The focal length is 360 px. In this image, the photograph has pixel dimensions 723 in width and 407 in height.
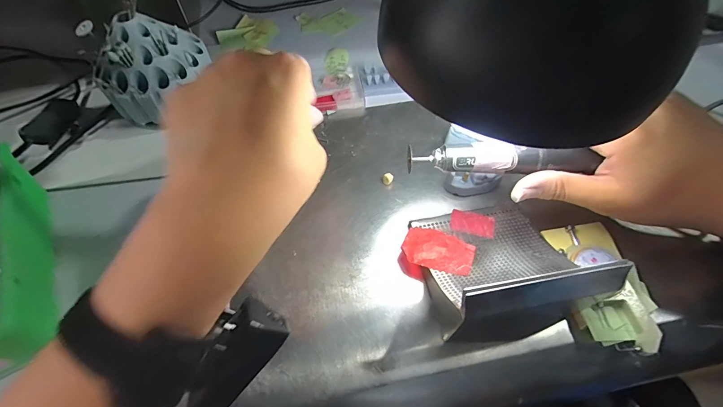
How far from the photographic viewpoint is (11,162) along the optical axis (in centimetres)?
27.9

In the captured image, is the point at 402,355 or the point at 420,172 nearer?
the point at 402,355

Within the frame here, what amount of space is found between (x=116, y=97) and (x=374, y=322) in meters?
0.307

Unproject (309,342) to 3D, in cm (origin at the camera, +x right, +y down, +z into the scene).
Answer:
(-3.7, 9.9, 25.3)

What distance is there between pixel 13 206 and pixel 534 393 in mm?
388

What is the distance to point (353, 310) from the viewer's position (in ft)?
0.876

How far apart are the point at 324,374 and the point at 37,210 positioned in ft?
0.880

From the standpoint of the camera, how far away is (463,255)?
273 mm

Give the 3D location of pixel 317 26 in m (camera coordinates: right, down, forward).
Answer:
(-0.058, -0.231, 0.468)

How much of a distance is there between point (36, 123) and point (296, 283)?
29.9 cm

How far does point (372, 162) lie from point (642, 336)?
0.243 meters

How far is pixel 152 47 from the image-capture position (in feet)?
1.067

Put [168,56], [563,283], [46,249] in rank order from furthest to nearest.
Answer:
[168,56] → [46,249] → [563,283]

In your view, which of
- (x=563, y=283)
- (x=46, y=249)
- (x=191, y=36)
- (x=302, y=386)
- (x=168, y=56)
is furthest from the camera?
(x=191, y=36)

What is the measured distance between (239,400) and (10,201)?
0.217 metres

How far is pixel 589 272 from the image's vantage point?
20.1 cm

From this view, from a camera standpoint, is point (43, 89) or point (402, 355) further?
point (43, 89)

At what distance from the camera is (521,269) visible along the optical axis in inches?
10.09

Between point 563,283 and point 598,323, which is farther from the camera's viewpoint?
point 598,323

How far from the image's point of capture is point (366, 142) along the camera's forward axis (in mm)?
358

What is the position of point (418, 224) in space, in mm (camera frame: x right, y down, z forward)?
(48, 18, 301)

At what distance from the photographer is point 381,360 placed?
9.77 inches

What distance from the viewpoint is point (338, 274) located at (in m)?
0.282
